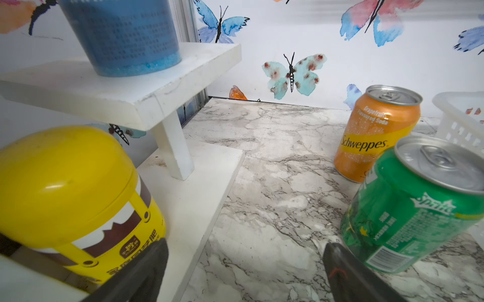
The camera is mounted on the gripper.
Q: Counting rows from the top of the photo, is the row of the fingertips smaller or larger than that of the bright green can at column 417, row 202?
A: larger
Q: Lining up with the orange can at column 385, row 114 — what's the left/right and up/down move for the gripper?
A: 6.0 inches to the right, 1.6 inches up
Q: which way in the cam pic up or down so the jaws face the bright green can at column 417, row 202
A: up
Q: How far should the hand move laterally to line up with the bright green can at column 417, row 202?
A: 4.4 inches to the right
